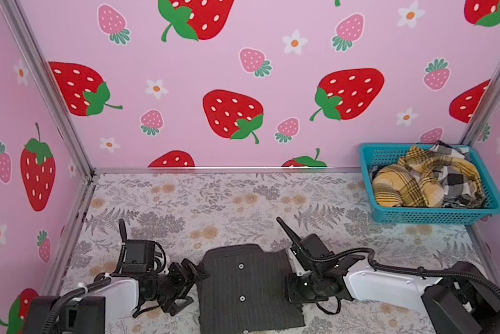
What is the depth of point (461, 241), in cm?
106.5
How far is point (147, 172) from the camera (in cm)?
124.1
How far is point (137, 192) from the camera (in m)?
1.180
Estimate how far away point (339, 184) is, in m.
1.203
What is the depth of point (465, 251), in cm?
104.5
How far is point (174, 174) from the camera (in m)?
1.222
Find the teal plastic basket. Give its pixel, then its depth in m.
(374, 155), 1.179 m
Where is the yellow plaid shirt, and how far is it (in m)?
(417, 179), 1.081 m
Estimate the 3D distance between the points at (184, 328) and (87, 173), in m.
0.641
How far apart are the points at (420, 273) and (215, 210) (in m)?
0.671
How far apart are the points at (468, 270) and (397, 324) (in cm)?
43.6
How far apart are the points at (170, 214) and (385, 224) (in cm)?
62.4
